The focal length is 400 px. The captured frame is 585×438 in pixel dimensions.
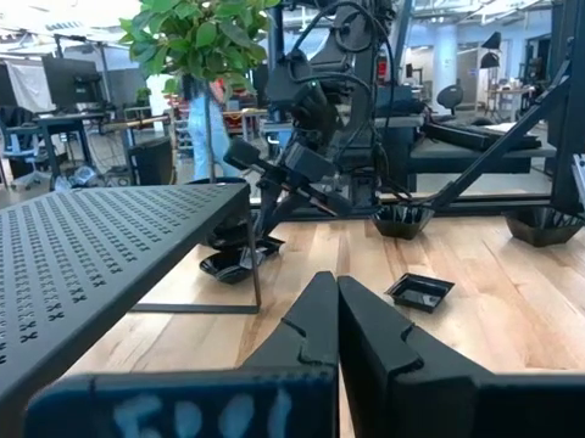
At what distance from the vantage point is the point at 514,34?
3317 mm

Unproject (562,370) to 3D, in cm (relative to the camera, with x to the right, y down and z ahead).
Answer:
(23.7, 13.4, 33.5)

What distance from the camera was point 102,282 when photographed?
213 millimetres

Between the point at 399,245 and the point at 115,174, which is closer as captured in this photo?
the point at 399,245

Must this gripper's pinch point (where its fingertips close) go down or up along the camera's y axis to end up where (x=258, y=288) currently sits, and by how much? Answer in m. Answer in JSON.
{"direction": "down", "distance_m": 0.064}

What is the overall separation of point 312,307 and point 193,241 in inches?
8.57

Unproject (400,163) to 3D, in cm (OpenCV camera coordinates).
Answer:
(28.2, -14.4, 102.3)

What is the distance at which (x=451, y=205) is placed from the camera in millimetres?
736

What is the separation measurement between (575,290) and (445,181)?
0.581m

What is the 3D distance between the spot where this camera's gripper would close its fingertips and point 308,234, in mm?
559

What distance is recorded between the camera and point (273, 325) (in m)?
0.434

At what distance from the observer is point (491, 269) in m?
0.515

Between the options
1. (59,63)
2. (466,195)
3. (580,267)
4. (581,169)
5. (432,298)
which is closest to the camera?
(432,298)

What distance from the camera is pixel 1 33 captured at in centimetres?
381.4

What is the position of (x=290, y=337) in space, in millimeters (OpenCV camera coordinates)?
(0, 21, 69)

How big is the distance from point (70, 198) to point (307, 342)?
407 mm

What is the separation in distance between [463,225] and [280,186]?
0.332 m

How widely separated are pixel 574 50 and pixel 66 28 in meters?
4.458

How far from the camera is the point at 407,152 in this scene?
40.21 inches

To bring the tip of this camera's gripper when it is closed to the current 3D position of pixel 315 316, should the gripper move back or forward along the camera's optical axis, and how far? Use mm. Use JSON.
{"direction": "back", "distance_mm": 31}

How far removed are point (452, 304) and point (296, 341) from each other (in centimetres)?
42.7

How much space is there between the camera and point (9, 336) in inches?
6.64

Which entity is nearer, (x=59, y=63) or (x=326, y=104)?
(x=326, y=104)

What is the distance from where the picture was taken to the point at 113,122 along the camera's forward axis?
3778mm

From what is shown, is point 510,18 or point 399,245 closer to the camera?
point 399,245

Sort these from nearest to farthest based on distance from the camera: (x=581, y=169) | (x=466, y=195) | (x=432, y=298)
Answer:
(x=432, y=298) → (x=581, y=169) → (x=466, y=195)

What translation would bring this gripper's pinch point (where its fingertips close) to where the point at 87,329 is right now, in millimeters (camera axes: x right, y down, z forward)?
(-104, 29, 66)
